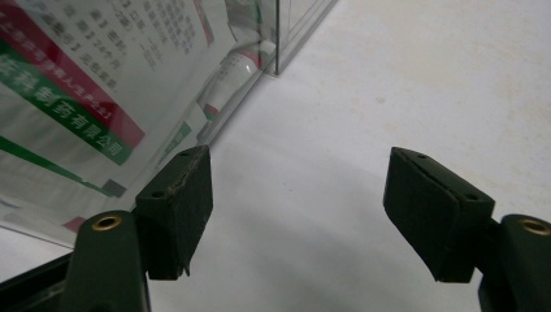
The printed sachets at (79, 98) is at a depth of 7.4 cm.
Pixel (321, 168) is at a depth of 14.4 cm.
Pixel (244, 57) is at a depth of 16.1 cm.
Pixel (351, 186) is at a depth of 13.9 cm.
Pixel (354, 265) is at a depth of 11.9 cm.
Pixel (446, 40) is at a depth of 20.2 cm.
